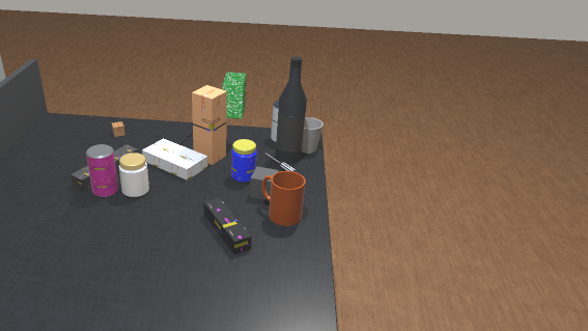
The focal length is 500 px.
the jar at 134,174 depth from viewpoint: 122 cm
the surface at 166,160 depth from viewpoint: 135 cm
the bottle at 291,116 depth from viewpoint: 138 cm
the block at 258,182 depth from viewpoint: 127 cm
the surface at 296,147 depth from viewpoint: 144 cm
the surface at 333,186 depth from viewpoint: 297 cm
